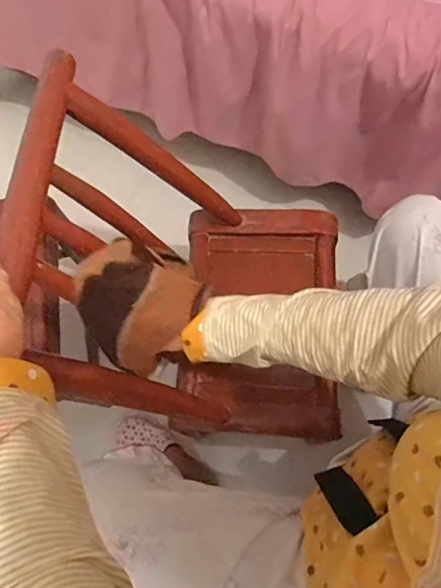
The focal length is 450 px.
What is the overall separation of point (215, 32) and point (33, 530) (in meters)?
0.775

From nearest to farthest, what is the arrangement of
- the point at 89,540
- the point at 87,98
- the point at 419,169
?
the point at 89,540
the point at 87,98
the point at 419,169

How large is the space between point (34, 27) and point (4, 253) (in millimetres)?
883

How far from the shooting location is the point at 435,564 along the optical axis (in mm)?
250

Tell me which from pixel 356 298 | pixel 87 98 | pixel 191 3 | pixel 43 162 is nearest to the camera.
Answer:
pixel 356 298

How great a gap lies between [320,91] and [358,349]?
543mm

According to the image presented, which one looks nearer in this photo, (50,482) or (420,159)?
(50,482)

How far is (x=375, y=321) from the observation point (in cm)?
39.1

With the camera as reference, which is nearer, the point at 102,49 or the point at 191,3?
the point at 191,3

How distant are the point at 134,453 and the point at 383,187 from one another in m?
0.673

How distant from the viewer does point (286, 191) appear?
1.093 metres

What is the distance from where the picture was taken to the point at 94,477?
1.635ft

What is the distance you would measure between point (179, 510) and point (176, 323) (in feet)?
0.681

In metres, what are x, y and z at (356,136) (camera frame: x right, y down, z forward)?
(0.251, -0.290, 0.836)

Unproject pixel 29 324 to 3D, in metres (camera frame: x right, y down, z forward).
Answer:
(-0.309, 0.050, 0.732)

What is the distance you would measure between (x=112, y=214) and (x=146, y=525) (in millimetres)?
362

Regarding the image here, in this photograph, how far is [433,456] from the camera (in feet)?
0.990

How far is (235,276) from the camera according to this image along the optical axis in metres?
0.796

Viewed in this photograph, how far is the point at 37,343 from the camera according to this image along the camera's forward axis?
2.402 ft

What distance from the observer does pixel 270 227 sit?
780 mm

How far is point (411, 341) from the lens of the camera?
1.182 ft

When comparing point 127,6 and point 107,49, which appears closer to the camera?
point 127,6

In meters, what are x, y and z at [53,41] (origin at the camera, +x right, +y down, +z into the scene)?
(-0.394, -0.593, 1.066)
